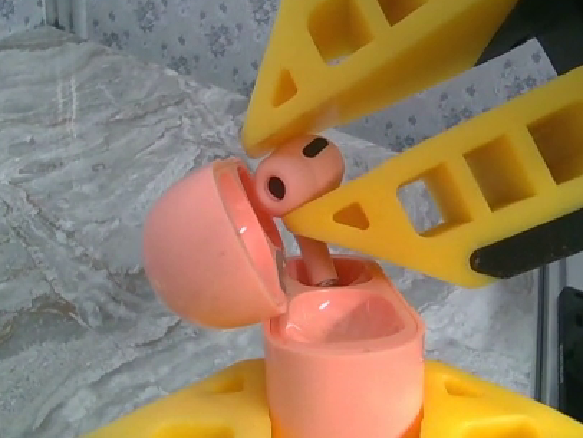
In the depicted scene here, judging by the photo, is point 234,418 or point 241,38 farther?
point 241,38

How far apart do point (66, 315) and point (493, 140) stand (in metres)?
0.399

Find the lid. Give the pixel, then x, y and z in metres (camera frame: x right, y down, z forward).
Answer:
[203,257], at (-0.010, 0.004, 0.066)

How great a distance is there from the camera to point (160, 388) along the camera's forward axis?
0.392 metres

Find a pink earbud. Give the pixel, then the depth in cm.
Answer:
(303,171), 9.8 cm

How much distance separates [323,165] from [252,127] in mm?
15

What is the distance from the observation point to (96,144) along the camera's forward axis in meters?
0.595

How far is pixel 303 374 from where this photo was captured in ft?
0.220

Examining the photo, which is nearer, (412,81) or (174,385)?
(412,81)

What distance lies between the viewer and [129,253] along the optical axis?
483 millimetres

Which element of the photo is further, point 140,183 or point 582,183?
point 140,183

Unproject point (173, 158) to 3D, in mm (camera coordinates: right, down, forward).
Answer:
(-123, -64, 600)

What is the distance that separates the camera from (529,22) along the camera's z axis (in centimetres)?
11.8

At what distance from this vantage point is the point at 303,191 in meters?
0.099

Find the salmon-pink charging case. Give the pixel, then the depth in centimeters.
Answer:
(342,395), 6.6 centimeters

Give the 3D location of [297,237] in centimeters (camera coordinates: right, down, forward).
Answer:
(0.1, 0.3, 10.2)

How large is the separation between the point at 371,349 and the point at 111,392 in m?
0.356

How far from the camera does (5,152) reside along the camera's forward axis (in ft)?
1.831

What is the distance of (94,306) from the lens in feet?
1.430

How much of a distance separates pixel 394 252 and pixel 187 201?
0.135ft
